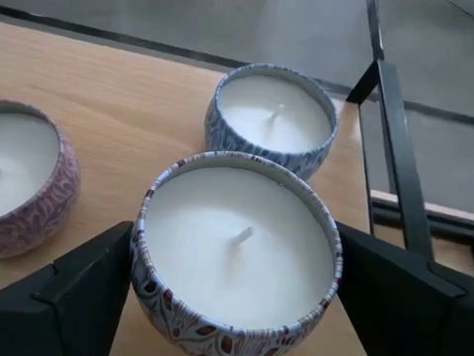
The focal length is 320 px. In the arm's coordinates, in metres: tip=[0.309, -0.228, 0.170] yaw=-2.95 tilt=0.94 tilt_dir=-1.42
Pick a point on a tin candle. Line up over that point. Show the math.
Tin candle: pixel (235, 259)
Spot straight below the gripper: (236, 233)
Error right in the image ≈ -0.003 m
Error up in the image ≈ -0.015 m
Image right, in the arm's axes = (cos(yaw), sin(yaw)) = (cos(-2.95), sin(-2.95)) = (-0.982, -0.190)
Image up, in the arm's axes = (-sin(yaw), cos(yaw)) = (0.190, -0.982)
Move = error right × image right + error up × image up = -0.003 × (-0.982, -0.190) + (-0.015) × (0.190, -0.982) = (0.000, 0.015) m
New position = tip + move = (0.309, -0.228) + (0.000, 0.015) = (0.309, -0.213) m
Length of the move = √(0.000² + 0.015²) = 0.015 m
Already lined up (within 0.02 m)? 0.015 < 0.02, so yes
